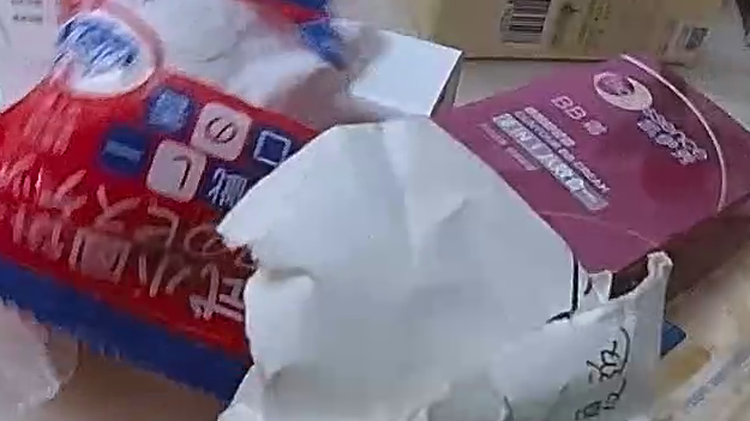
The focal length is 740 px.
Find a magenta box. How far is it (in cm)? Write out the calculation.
Position in the image: (618, 152)
Opposite edges: (543, 74), (727, 256)
Size in the image = √((727 - 543)² + (256 - 74)²) = 259 px
Physical size ≈ 6.1 cm
Distance = focal length · physical size / size in the image = 740 · 6.1 / 259 = 17.4 cm
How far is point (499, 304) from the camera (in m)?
0.09
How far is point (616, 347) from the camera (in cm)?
8.9
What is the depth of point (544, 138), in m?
0.16
